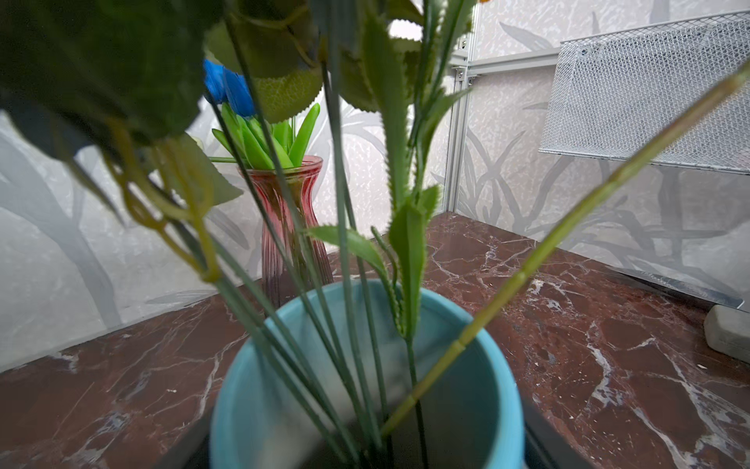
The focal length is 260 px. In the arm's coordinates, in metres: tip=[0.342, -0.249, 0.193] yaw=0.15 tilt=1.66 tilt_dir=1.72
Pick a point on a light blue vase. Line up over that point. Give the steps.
Light blue vase: at (264, 434)
Where the gripper would land: (373, 382)
Error right in the picture ≈ -0.029 m
Error up in the picture ≈ -0.023 m
Picture right, in the arm's axes = (cos(yaw), sin(yaw)) = (cos(0.15), sin(0.15)) = (0.989, 0.149)
Picture up, in the arm's axes = (-sin(yaw), cos(yaw)) = (-0.149, 0.989)
Move = error right * picture right + error up * picture up = -0.029 * (0.989, 0.149) + (-0.023) * (-0.149, 0.989) = (-0.025, -0.027) m
New position = tip + move = (0.342, -0.249) + (-0.025, -0.027) = (0.317, -0.276) m
Distance to move = sqrt((-0.025)^2 + (-0.027)^2) = 0.037 m
Lined up to begin with (within 0.02 m)? 0.037 >= 0.02, so no
